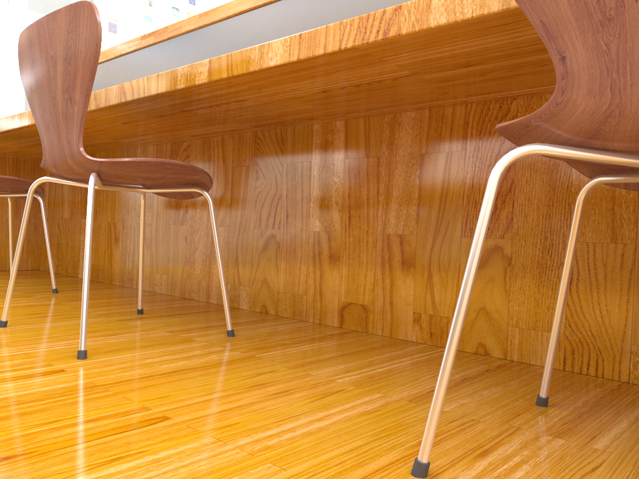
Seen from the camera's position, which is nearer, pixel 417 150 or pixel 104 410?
pixel 104 410

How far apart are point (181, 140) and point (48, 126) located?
29.9 inches

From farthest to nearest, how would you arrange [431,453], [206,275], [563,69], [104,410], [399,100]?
[206,275]
[399,100]
[104,410]
[431,453]
[563,69]

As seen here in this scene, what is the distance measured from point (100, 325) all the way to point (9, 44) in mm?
8242

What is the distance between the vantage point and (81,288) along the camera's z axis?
2120 mm

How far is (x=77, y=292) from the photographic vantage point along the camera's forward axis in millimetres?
1989

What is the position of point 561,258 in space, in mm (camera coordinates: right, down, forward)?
(485, 38, 1107)

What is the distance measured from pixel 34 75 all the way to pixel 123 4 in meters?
8.09

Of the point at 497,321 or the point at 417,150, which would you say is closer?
the point at 497,321

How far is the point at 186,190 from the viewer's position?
132cm

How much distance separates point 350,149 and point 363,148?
4 cm

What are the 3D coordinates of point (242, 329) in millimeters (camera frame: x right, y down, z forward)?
(-197, 229, 1413)

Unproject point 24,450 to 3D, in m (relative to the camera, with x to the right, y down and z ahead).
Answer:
(-0.33, 0.24, 0.62)

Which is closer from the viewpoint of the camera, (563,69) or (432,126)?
(563,69)

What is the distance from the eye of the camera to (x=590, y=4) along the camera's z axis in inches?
20.1

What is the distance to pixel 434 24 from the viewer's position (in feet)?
2.61

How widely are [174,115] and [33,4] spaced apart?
23.9ft

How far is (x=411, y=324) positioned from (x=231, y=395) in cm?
60

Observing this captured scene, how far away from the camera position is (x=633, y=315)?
1021 mm

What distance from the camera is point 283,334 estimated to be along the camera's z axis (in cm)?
136

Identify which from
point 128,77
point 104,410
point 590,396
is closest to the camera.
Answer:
point 104,410

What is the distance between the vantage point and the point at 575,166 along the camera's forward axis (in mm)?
793

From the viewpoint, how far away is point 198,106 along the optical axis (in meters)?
1.39
